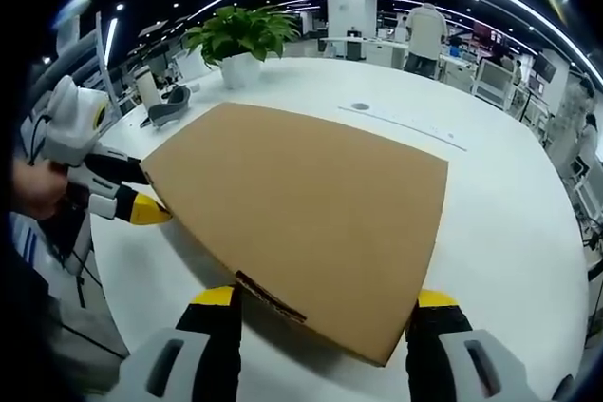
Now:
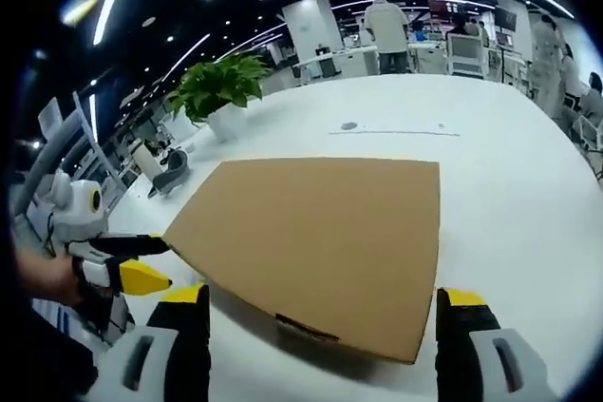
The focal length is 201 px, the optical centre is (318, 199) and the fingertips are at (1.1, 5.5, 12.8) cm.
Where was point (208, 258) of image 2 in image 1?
[179, 193]
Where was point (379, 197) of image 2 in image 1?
[382, 174]
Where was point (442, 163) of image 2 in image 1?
[450, 165]
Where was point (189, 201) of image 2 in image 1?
[178, 133]
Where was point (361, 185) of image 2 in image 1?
[365, 157]
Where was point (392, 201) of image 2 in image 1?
[396, 183]
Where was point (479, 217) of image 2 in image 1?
[469, 234]
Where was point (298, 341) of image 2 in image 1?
[257, 309]
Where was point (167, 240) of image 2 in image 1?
[144, 167]
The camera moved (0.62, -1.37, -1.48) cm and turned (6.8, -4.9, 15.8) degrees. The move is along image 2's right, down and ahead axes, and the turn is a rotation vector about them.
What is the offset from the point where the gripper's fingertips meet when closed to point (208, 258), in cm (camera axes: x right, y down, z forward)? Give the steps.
In image 1: (179, 193)
Lens distortion: too large to triangulate
Depth ≈ 15.1 cm
Right of the camera ≈ -9.6 cm
Down from the camera ≈ 5.1 cm
Offset = (right, down, depth) - fingertips = (-9.6, 5.1, 15.1) - (1.1, 5.5, 12.8) = (-10.7, -0.4, 2.3) cm
Would the fingertips close on that exact spot? no
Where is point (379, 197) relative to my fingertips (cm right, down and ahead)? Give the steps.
In image 1: (382, 174)
Lens distortion: too large to triangulate
Depth ≈ 14.5 cm
Right of the camera ≈ 4.6 cm
Down from the camera ≈ -0.2 cm
Offset = (right, down, depth) - fingertips = (4.6, -0.2, 14.5) - (1.1, 5.5, 12.8) = (3.5, -5.7, 1.7) cm
Would the fingertips close on that exact spot? no
